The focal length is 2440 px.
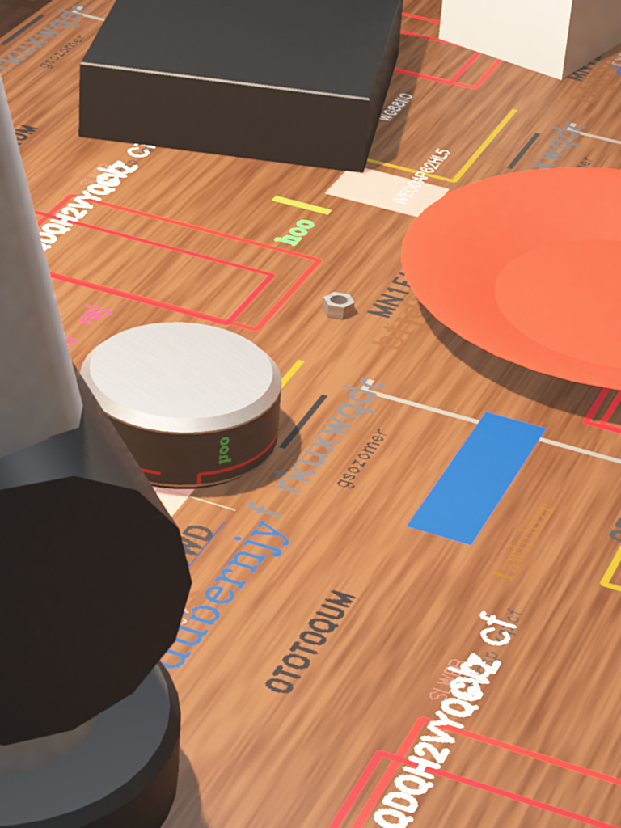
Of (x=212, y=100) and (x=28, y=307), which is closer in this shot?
(x=28, y=307)

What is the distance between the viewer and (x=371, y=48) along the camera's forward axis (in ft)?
4.247

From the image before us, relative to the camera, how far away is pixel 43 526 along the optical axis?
734 mm

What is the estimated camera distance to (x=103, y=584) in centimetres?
75.5

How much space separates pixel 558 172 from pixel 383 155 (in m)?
0.101

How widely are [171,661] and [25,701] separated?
0.153m

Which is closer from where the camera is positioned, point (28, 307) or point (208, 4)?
point (28, 307)

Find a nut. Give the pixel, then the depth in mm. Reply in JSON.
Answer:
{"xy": [338, 306], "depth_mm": 1134}

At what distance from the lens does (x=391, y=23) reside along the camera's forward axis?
1.324m

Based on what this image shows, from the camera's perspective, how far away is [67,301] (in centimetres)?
113.5

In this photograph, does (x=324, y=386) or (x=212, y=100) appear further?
(x=212, y=100)

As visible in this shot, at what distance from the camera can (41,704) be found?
0.771 meters

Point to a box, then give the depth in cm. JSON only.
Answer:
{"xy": [243, 78], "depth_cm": 125.3}

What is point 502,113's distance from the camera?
52.67 inches

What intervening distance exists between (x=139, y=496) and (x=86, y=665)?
0.208ft

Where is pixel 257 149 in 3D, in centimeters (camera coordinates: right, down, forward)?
(-2.8, -13.8, 126.7)

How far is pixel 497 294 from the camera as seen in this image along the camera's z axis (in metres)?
1.159

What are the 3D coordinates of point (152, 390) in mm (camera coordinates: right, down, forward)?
(-65, -10, 1009)
